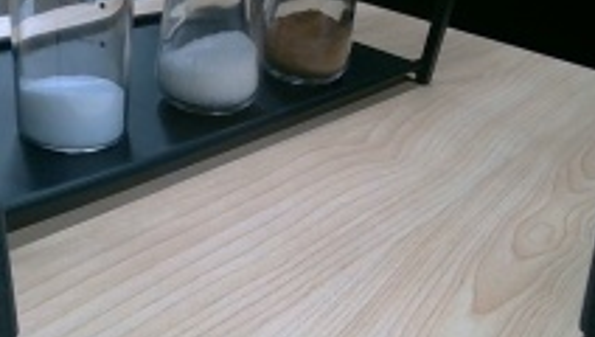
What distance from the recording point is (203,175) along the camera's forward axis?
0.356 meters

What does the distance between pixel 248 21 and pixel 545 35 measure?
2.320 ft

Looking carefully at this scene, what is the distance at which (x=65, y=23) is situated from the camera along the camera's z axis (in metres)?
0.291

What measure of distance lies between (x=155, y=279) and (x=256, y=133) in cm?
15.8

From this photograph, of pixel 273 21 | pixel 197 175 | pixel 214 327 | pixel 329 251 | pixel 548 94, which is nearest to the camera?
pixel 214 327

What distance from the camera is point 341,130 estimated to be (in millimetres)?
447

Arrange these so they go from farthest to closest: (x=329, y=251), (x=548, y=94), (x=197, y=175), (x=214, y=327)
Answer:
(x=548, y=94) → (x=197, y=175) → (x=329, y=251) → (x=214, y=327)

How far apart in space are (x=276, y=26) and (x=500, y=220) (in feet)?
0.684

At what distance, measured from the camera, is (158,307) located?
0.818 ft

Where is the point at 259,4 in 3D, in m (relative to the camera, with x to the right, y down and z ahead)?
(-0.025, -0.105, 0.393)

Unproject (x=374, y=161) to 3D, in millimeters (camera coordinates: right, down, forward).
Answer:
(49, -4, 409)

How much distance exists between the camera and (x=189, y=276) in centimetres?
27.2

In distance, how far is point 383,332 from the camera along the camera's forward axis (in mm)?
261

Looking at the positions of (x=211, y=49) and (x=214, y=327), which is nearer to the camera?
(x=214, y=327)

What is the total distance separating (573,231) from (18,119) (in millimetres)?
324

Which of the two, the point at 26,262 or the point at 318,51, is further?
the point at 318,51

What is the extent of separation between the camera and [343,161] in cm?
40.2

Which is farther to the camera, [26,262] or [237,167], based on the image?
[237,167]

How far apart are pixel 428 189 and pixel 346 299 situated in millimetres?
131

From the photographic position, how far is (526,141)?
18.94 inches

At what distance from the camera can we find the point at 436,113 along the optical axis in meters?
0.509

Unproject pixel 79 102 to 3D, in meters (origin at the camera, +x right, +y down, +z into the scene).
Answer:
(-0.115, -0.035, 0.314)

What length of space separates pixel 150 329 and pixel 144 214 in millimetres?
84
